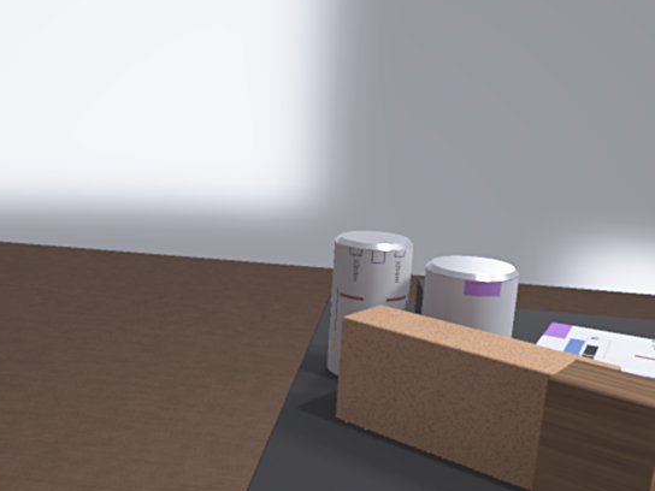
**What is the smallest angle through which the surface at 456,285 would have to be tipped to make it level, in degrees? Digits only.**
90

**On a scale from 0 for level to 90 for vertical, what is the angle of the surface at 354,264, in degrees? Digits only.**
90

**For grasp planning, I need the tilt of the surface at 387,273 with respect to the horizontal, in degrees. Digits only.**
90

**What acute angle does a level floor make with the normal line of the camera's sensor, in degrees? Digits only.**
11

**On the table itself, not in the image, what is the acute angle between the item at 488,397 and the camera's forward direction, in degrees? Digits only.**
53

